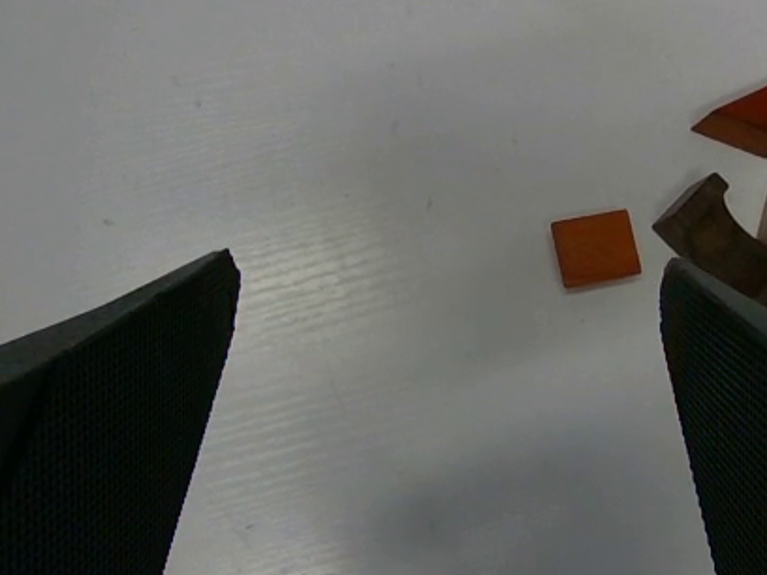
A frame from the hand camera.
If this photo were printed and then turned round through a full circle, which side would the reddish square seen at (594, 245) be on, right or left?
right
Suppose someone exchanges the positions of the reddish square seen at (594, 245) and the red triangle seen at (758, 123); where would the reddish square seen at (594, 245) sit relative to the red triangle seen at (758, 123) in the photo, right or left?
right
